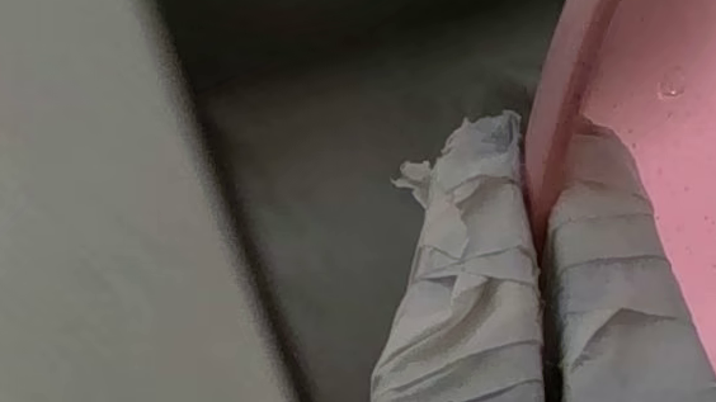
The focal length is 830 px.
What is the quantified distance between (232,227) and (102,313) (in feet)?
0.22

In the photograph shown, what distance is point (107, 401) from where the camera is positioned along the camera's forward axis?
35.8 centimetres

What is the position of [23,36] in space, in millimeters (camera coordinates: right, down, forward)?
(-158, -79, 412)

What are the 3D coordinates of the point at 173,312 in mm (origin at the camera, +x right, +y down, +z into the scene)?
(-79, 49, 373)

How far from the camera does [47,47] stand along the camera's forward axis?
412 mm

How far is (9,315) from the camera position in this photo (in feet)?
1.20

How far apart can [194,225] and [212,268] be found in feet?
0.07

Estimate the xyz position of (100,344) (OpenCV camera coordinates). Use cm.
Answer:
(-10.8, 6.1, 36.6)

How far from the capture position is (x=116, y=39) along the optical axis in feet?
1.37

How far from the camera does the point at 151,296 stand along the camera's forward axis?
1.229ft

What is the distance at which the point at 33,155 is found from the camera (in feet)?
1.29

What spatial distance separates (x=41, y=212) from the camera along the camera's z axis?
0.38 m

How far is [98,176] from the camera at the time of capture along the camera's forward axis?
39.2cm

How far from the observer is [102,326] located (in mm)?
369
